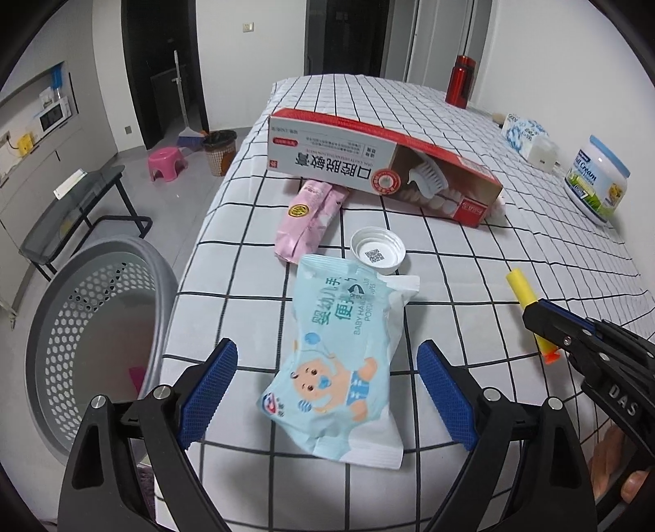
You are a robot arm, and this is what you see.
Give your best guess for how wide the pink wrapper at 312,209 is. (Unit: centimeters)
3.1 cm
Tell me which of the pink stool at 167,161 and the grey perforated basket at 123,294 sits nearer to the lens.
the grey perforated basket
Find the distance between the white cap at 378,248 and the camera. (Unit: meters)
0.187 m
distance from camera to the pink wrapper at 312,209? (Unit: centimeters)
18.3 cm
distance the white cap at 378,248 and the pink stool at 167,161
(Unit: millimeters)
1905 mm
